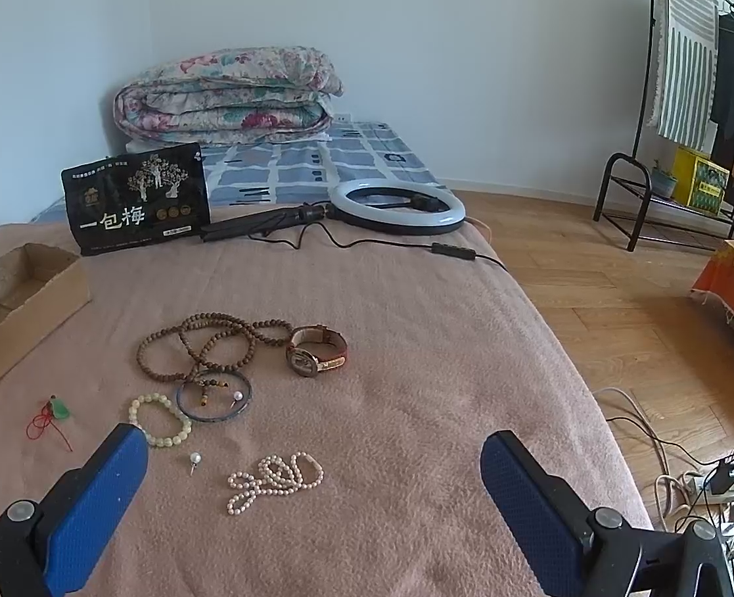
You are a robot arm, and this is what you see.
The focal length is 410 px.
[request] I want to know how far the spot at (619, 334) is from the camera.
[reply] 3.4 ft
[request] Does the spot at (365, 393) appear closer to the camera than the spot at (571, 23) in this picture? Return a boolean.
[reply] true
[request] For this image, determine the depth of the spot at (52, 466).
[reply] 0.8 ft
[request] what is distance of the spot at (531, 96) to the camera
[reply] 5.5 ft
